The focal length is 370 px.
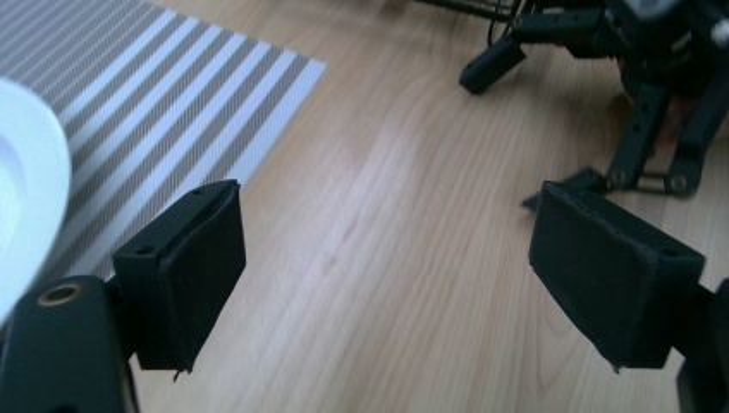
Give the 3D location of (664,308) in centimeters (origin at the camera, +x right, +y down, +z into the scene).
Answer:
(5.6, 1.9, 6.9)

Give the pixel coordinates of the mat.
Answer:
[172, 85]

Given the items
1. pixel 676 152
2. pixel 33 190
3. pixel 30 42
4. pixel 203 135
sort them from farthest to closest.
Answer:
pixel 30 42 → pixel 203 135 → pixel 33 190 → pixel 676 152

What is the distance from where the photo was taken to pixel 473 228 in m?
0.22

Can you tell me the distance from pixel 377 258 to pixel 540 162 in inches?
4.83

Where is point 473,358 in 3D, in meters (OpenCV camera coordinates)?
(0.055, 0.076, 0.187)

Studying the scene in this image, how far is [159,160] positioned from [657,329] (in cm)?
26.0

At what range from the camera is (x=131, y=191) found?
0.23 metres

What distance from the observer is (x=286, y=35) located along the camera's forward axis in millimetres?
287

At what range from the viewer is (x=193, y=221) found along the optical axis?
0.261 feet

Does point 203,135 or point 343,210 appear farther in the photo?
point 203,135

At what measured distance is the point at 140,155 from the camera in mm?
242

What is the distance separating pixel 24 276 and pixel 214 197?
0.500 ft

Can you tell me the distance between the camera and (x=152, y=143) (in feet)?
0.81

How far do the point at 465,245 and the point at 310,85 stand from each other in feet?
0.51

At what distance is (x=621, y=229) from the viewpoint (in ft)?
0.25

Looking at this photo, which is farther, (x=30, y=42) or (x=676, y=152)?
(x=30, y=42)

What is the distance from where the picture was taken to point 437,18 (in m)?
0.29
